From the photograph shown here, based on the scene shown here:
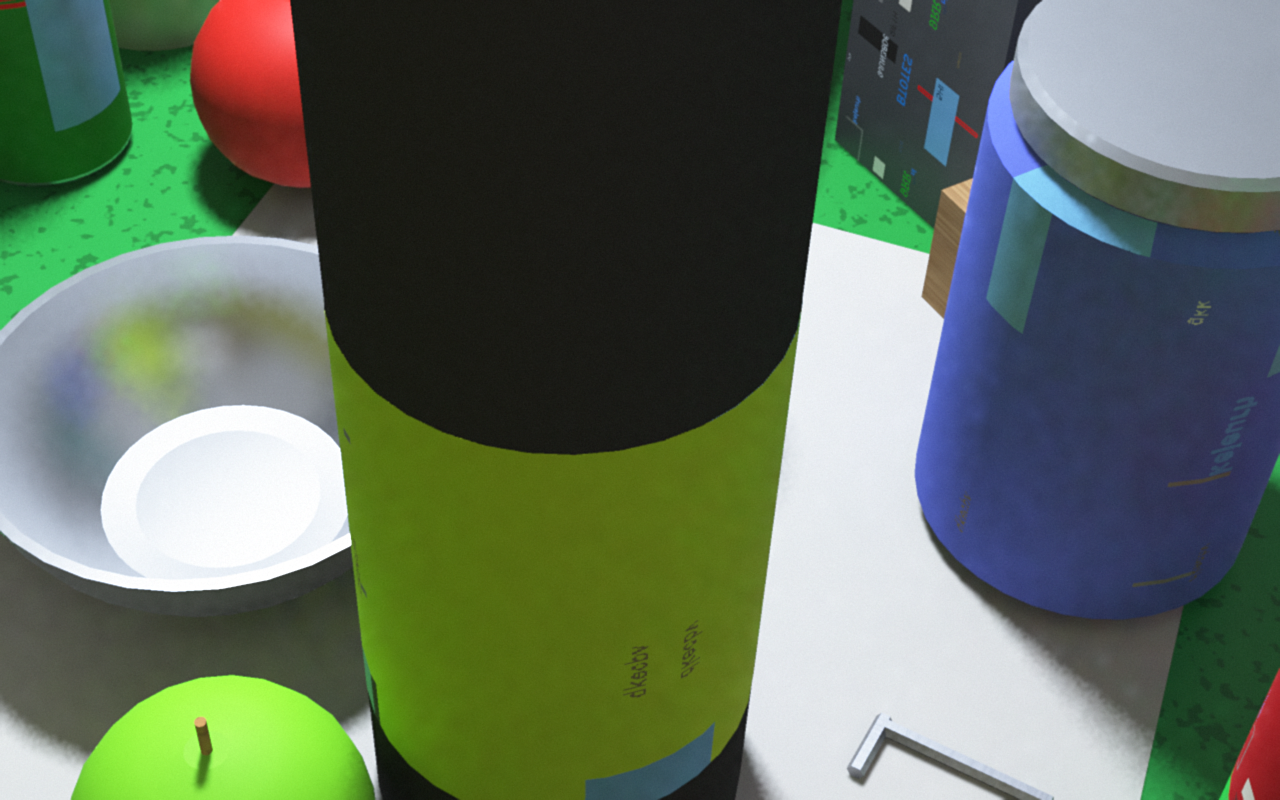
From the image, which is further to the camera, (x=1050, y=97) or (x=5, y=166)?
(x=5, y=166)

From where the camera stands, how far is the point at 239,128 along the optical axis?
0.571m

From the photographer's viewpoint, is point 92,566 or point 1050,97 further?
point 92,566

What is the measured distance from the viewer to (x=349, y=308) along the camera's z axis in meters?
0.324

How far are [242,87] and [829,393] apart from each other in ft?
0.637

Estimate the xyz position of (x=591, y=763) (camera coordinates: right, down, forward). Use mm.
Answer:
(-10, 74, 391)

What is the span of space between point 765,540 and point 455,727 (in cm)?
7.4

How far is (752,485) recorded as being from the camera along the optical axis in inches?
14.02

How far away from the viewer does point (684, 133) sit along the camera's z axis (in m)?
0.279

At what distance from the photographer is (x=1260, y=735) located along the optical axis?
1.302 feet

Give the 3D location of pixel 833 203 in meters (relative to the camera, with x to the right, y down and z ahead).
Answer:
(0.062, -0.063, 0.612)

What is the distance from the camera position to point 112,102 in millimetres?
598

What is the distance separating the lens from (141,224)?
1.947 feet

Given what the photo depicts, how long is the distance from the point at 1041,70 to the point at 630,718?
0.166 metres

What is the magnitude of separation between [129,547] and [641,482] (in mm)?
215

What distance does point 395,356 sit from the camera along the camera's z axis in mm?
319

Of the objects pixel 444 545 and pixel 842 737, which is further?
pixel 842 737
